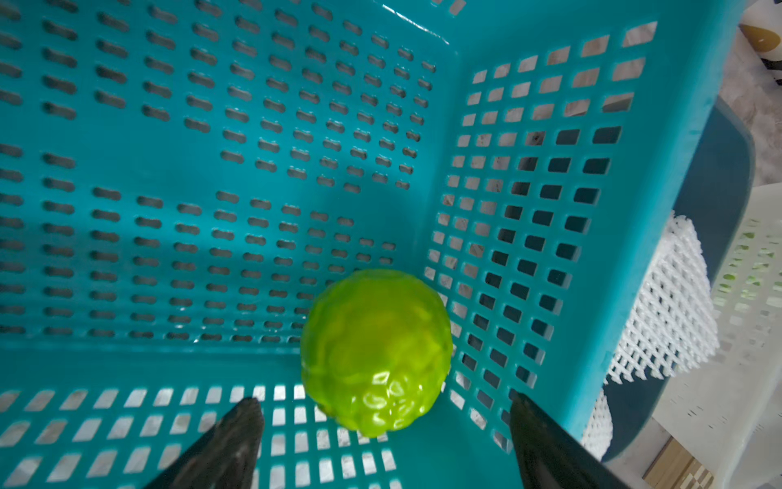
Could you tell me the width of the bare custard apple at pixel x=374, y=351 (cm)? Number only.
6.6
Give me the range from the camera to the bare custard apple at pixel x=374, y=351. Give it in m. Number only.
0.108
